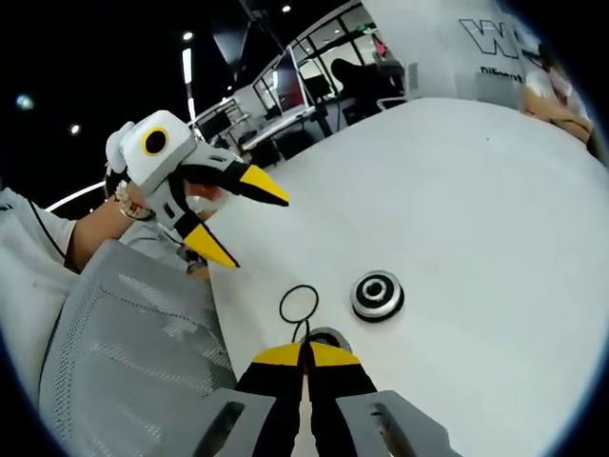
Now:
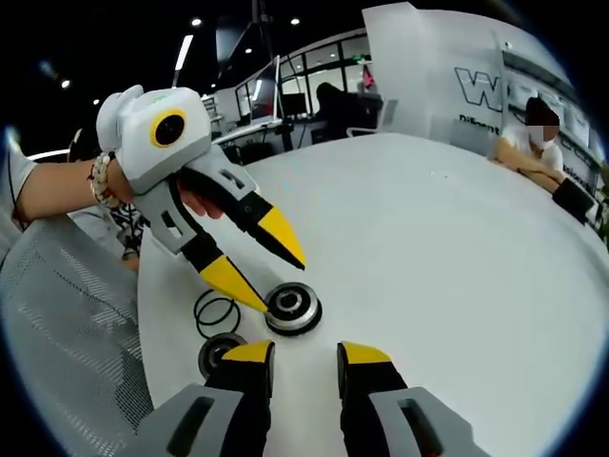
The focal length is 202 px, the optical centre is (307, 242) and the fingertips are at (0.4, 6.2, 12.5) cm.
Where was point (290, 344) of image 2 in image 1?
[378, 331]
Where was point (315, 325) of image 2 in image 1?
[398, 310]
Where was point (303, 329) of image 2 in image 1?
[388, 315]
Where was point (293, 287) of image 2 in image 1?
[377, 275]
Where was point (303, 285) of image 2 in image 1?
[385, 272]
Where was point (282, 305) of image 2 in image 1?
[368, 293]
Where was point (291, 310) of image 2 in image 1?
[377, 298]
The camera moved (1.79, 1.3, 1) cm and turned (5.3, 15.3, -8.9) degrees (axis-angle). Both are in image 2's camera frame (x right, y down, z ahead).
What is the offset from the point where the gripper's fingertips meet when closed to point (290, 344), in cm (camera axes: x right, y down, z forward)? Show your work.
In image 1: (378, 331)
Lens distortion: too large to triangulate
Depth by eye ≈ 13.4 cm
Right of the camera ≈ -1.2 cm
Down from the camera ≈ 7.5 cm
Offset = (right, down, depth) − fingertips = (-1.2, 7.5, 13.4) − (0.4, 6.2, 12.5) = (-1.6, 1.3, 0.9) cm
Between the fingers? maybe
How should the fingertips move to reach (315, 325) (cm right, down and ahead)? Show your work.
In image 1: (398, 310)
Lens distortion: too large to triangulate
Depth by eye ≈ 13.7 cm
Right of the camera ≈ 0.6 cm
Down from the camera ≈ 6.0 cm
Offset = (right, down, depth) − fingertips = (0.6, 6.0, 13.7) − (0.4, 6.2, 12.5) = (0.2, -0.2, 1.2) cm
Between the fingers? maybe
